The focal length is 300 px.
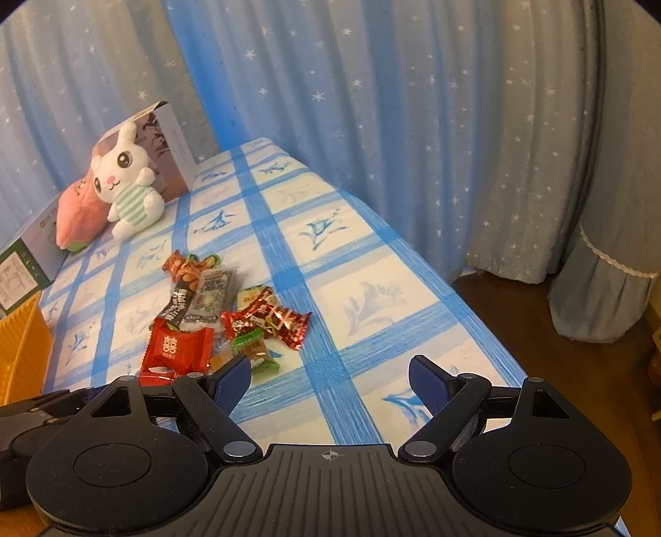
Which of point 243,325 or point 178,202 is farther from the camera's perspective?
point 178,202

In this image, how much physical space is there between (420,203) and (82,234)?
2.963 ft

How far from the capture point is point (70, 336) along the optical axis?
0.317 meters

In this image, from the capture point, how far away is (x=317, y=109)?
65.4cm

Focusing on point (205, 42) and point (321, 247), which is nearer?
point (321, 247)

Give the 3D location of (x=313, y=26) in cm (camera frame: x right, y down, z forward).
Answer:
(-3.4, -57.6, 50.5)

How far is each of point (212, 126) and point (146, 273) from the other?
478mm

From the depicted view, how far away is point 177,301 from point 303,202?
0.201 m

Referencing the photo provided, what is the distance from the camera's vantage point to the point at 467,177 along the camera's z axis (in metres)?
0.839

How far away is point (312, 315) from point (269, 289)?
4.2cm

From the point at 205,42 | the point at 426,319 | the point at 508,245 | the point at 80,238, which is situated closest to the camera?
the point at 426,319

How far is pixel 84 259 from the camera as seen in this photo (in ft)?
1.538

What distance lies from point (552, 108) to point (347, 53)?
25.01 inches

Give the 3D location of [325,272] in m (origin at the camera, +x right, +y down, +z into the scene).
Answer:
(-0.004, -0.013, 0.293)

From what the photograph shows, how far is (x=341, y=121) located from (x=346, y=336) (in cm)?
61.5

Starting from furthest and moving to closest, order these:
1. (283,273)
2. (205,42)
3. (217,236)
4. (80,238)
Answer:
(205,42), (80,238), (217,236), (283,273)

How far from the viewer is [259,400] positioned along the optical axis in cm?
21.2

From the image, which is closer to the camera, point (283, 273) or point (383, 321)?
point (383, 321)

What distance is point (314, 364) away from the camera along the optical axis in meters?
0.225

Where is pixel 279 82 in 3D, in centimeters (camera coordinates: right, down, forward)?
(-11.4, -46.9, 59.4)

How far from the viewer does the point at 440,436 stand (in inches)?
2.38

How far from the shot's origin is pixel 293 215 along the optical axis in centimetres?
37.3

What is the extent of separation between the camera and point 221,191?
19.13 inches
